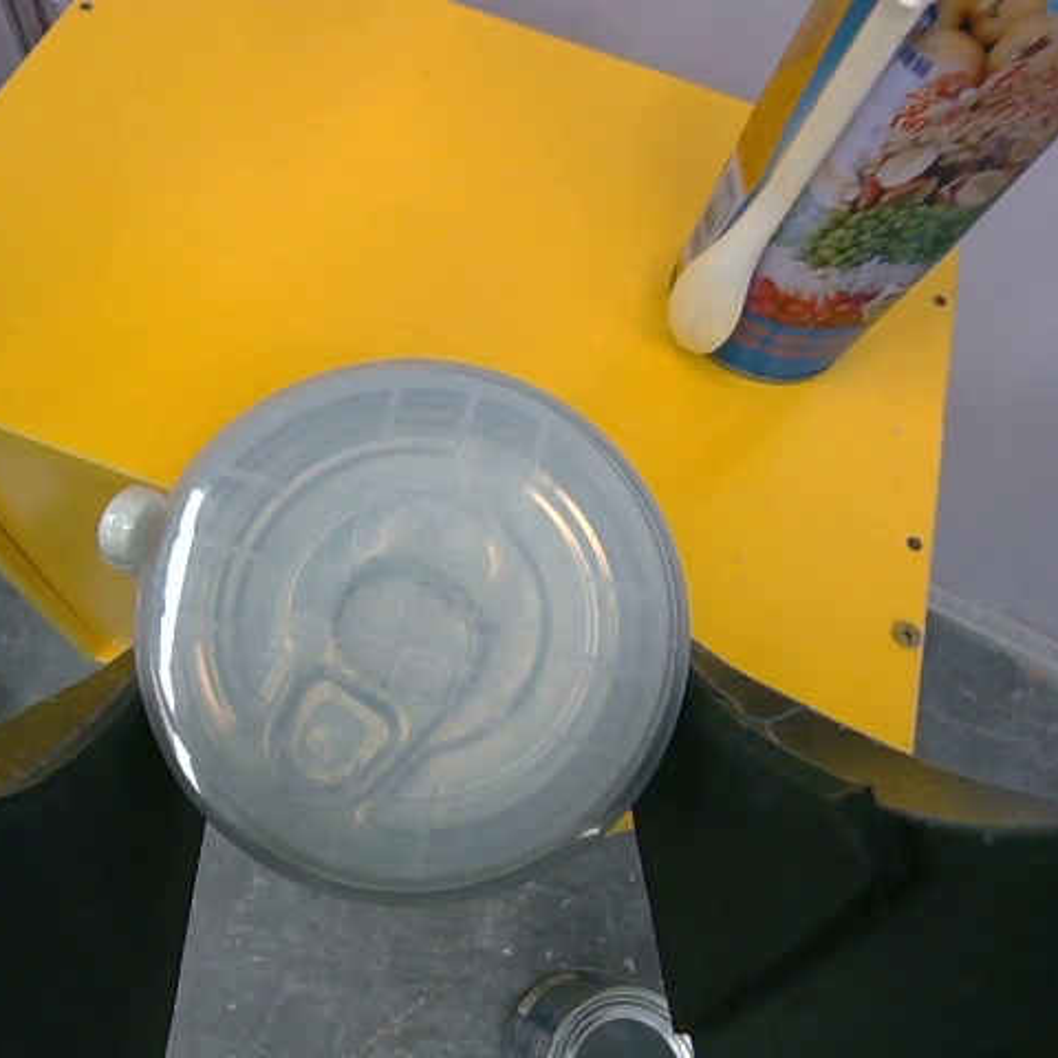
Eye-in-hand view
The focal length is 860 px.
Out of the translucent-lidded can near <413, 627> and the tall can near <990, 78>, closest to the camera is the translucent-lidded can.
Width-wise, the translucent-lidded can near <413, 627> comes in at 7 centimeters.
